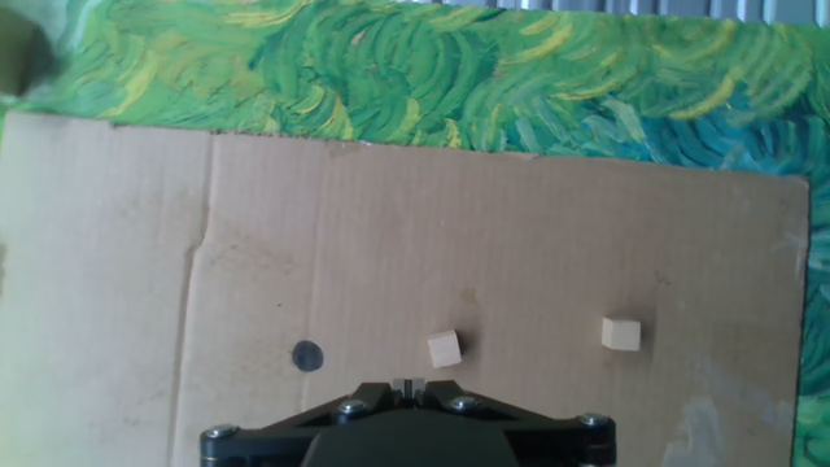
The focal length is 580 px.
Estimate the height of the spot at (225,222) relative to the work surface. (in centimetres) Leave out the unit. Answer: 0.0
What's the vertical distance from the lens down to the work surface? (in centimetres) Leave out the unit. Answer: 41.9
